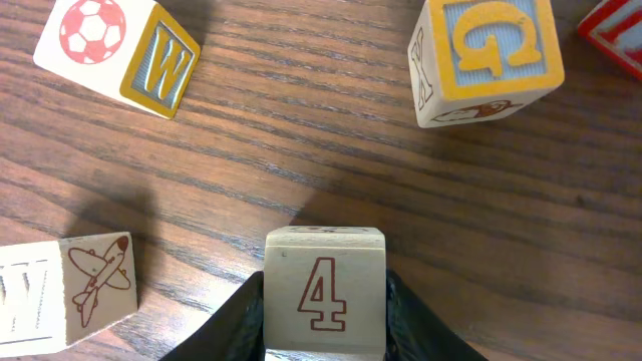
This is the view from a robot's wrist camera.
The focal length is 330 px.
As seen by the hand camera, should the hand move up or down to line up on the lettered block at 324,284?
Up
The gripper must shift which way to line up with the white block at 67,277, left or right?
Left
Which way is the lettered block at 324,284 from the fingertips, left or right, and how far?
Right 0.2 cm
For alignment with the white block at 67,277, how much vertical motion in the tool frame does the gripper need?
Up 1.0 cm
